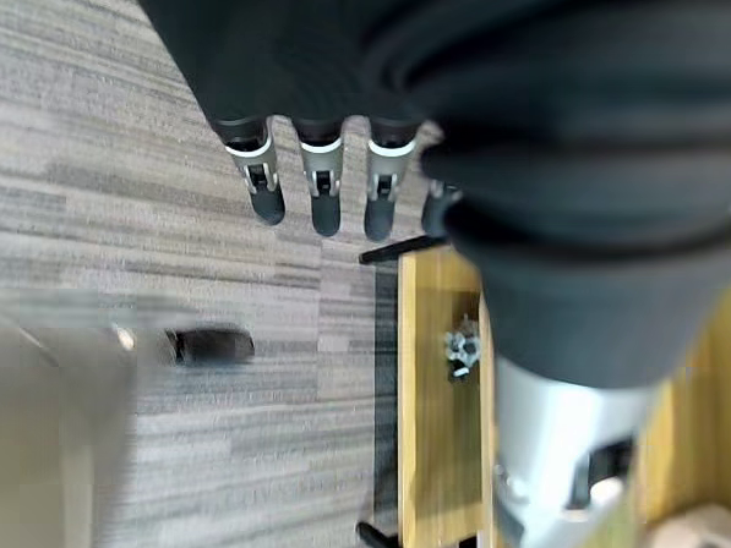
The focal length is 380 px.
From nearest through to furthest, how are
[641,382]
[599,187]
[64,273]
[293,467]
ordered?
[599,187] < [641,382] < [64,273] < [293,467]

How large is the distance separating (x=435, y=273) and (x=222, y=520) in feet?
1.768

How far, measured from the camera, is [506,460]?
4.03 inches

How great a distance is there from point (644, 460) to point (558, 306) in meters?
0.438

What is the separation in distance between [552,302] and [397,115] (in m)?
0.048

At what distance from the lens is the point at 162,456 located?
1.839ft

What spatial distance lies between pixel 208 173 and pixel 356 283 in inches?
12.17

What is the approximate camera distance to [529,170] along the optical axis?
0.053 meters

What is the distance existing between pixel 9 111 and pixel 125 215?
0.576 ft

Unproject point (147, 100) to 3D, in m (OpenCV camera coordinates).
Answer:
(-0.311, -0.247, 0.571)

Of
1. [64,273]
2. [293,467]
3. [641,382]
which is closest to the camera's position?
[641,382]

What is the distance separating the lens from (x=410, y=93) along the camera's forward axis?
6.5 cm

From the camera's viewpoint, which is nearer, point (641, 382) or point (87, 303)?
point (641, 382)

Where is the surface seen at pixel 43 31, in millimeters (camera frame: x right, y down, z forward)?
(-418, -316, 519)

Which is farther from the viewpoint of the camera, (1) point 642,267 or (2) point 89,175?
(2) point 89,175

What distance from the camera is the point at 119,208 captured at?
1.801 ft

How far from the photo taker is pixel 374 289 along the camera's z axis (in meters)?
0.749

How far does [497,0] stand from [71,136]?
64.9cm

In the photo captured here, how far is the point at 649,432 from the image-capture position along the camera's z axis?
1.219ft

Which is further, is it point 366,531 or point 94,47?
point 366,531

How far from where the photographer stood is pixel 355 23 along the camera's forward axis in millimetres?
56

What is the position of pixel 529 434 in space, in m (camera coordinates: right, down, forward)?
(0.040, 0.039, 0.089)

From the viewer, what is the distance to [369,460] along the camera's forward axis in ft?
2.434
